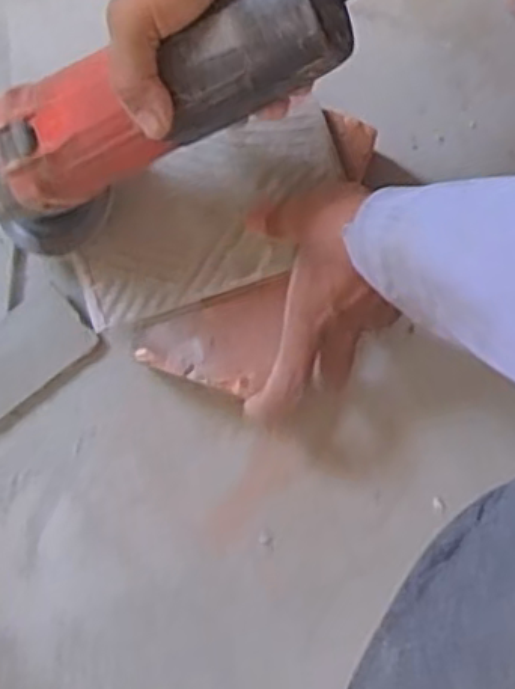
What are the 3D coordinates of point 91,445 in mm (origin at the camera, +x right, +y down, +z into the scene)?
(-104, 62, 571)

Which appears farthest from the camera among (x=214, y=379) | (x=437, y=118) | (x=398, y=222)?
(x=437, y=118)

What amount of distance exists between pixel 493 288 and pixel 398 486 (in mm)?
231

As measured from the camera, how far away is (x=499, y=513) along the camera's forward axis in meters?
0.33

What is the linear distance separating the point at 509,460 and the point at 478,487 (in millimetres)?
26

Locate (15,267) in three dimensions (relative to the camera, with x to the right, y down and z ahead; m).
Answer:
(-0.154, -0.050, 0.567)

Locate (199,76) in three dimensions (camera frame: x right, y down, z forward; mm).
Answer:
(-26, -121, 389)

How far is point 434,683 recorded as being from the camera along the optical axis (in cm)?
29.3

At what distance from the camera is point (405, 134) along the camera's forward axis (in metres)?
0.58

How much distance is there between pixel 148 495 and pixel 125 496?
0.01 metres

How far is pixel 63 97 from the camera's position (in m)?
0.42

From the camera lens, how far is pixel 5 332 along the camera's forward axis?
56.8cm

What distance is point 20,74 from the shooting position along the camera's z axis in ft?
1.92

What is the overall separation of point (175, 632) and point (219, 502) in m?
0.08

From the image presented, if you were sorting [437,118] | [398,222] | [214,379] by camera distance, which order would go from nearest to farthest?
[398,222] → [214,379] → [437,118]

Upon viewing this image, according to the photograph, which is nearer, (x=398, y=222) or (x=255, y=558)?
(x=398, y=222)

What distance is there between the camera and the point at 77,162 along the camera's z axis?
0.44m

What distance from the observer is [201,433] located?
1.860ft

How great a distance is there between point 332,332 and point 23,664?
0.902 ft

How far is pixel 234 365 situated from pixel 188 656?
177 mm

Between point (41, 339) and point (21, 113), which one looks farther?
point (41, 339)

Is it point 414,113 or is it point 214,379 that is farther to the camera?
point 414,113

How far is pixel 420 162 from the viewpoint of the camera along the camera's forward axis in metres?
0.58
